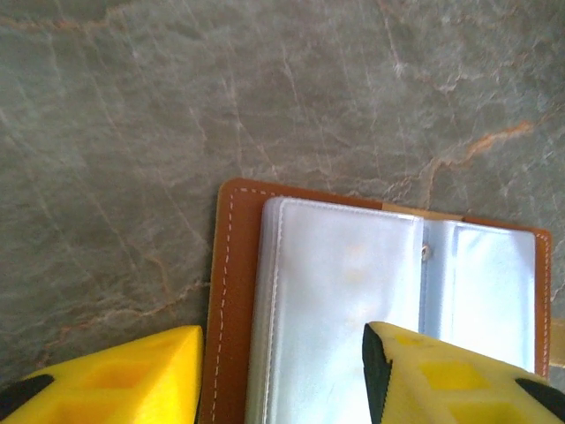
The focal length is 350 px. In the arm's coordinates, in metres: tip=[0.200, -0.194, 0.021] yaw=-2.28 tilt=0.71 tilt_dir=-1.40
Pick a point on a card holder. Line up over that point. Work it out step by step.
Card holder: pixel (342, 268)
Going straight down, the gripper lands at: (277, 338)
Error right in the picture ≈ 0.021 m
Error up in the picture ≈ 0.018 m
Picture right, in the arm's axes = (cos(yaw), sin(yaw)) = (cos(-2.28), sin(-2.28)) = (-0.651, -0.759)
Picture up, in the arm's axes = (-sin(yaw), cos(yaw)) = (0.759, -0.651)
Move = error right * picture right + error up * picture up = 0.021 * (-0.651, -0.759) + 0.018 * (0.759, -0.651) = (0.000, -0.028) m
New position = tip + move = (0.200, -0.194) + (0.000, -0.028) = (0.200, -0.222) m
Distance to move = sqrt(0.000^2 + (-0.028)^2) = 0.028 m
Already lined up (within 0.02 m)? 0.028 >= 0.02, so no
